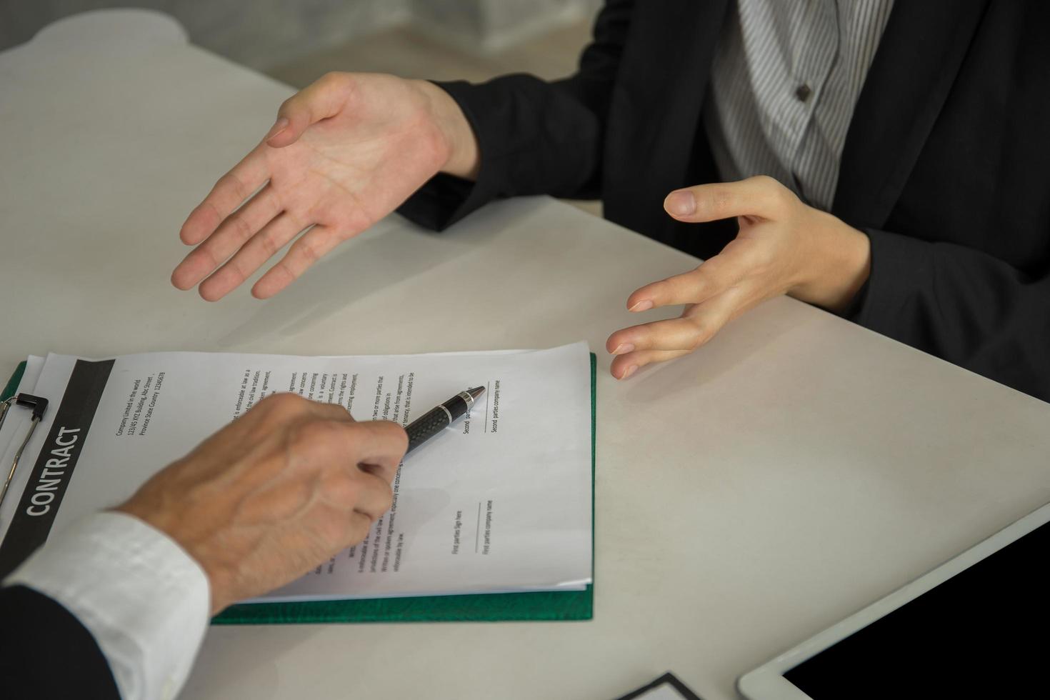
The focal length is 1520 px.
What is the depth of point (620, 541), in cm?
74.3
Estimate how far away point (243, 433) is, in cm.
71.9
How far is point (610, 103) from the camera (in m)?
1.09
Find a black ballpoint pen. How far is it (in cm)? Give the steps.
Position in the image: (441, 417)
Opposite edges: (406, 451), (483, 386)
Size in the image = √((483 − 406)² + (451 − 386)²) = 101 px
True size ≈ 5.2 cm
Depth = focal length × true size / size in the image = 1520 × 5.2 / 101 = 78.3 cm
